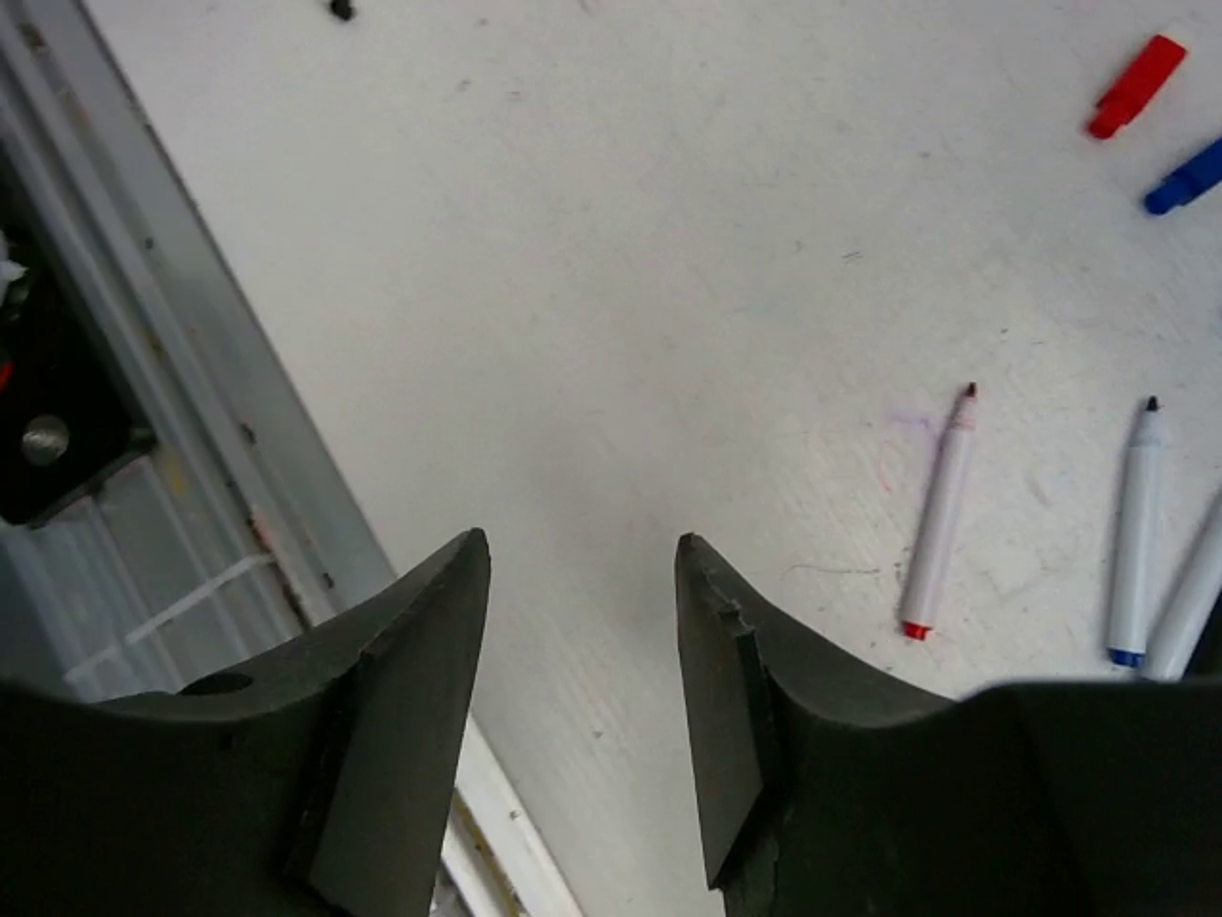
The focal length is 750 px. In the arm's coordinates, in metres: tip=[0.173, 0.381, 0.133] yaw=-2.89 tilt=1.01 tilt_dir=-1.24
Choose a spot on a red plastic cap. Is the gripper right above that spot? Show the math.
Red plastic cap: at (1152, 67)
Going straight down, the gripper lands at: (638, 556)
Gap right in the image ~ 0.174 m
Gap up in the image ~ 0.163 m
Image right, in the arm's axes = (cos(yaw), sin(yaw)) = (cos(-2.89), sin(-2.89)) = (-0.969, -0.249)
Image up, in the arm's axes = (-sin(yaw), cos(yaw)) = (0.249, -0.969)
Move = gap right * image right + gap up * image up = 0.174 * (-0.969, -0.249) + 0.163 * (0.249, -0.969) = (-0.128, -0.201) m
Goal = tip + move = (0.173, 0.381) + (-0.128, -0.201) = (0.045, 0.180) m
Distance to move = sqrt((-0.128)**2 + (-0.201)**2) = 0.238 m
Lined up (within 0.02 m)? 0.238 >= 0.02, so no
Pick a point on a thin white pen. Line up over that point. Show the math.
Thin white pen: at (936, 539)
Going straight down, the gripper lands at: (638, 556)
Gap right in the image ~ 0.103 m
Gap up in the image ~ 0.007 m
Image right, in the arm's axes = (cos(yaw), sin(yaw)) = (cos(-2.89), sin(-2.89)) = (-0.969, -0.249)
Image up, in the arm's axes = (-sin(yaw), cos(yaw)) = (0.249, -0.969)
Move = gap right * image right + gap up * image up = 0.103 * (-0.969, -0.249) + 0.007 * (0.249, -0.969) = (-0.098, -0.032) m
Goal = tip + move = (0.173, 0.381) + (-0.098, -0.032) = (0.075, 0.349) m
Distance to move = sqrt((-0.098)**2 + (-0.032)**2) = 0.103 m
Lined up before the move (within 0.02 m)? 0.103 >= 0.02, so no
